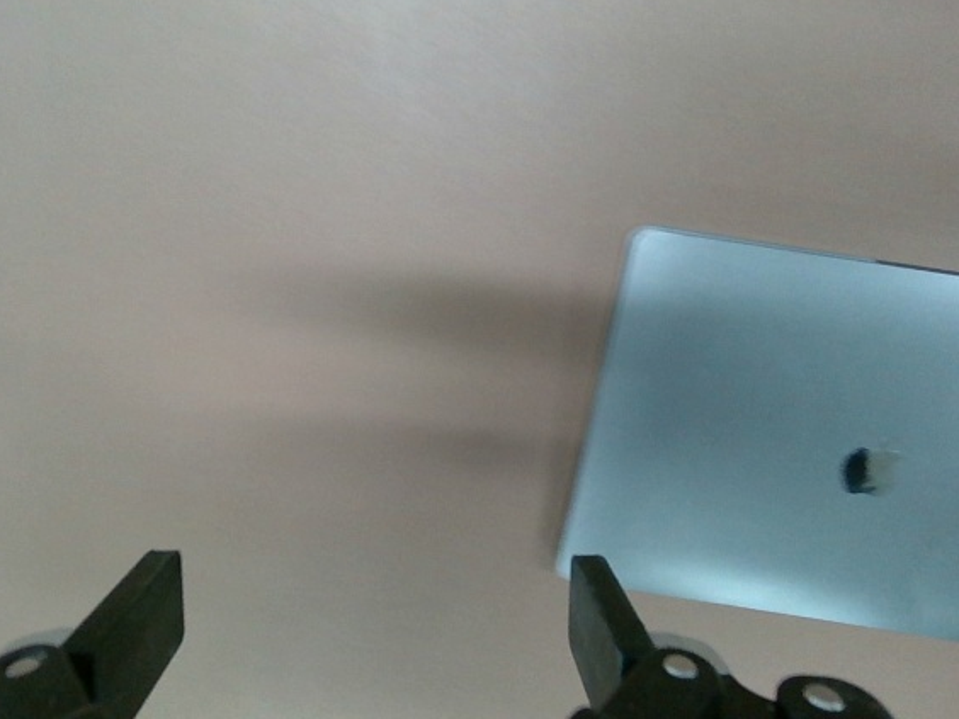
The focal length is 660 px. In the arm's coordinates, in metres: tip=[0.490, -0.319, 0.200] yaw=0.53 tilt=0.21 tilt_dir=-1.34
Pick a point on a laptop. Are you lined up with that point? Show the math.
Laptop: pixel (767, 468)
Spot straight below the gripper: (423, 328)
Gap right in the picture ≈ 0.188 m
Gap up in the picture ≈ -0.078 m
Picture right, in the arm's axes = (cos(yaw), sin(yaw)) = (cos(0.53), sin(0.53)) = (0.863, 0.506)
Picture up, in the arm's axes = (-sin(yaw), cos(yaw)) = (-0.506, 0.863)
Move = gap right × picture right + gap up × picture up = 0.188 × (0.863, 0.506) + (-0.078) × (-0.506, 0.863) = (0.202, 0.028) m
Target = tip + move = (0.490, -0.319) + (0.202, 0.028) = (0.692, -0.291) m
Distance to move = √(0.202² + 0.028²) = 0.204 m
Lined up (within 0.02 m)? 0.204 ≥ 0.02, so no
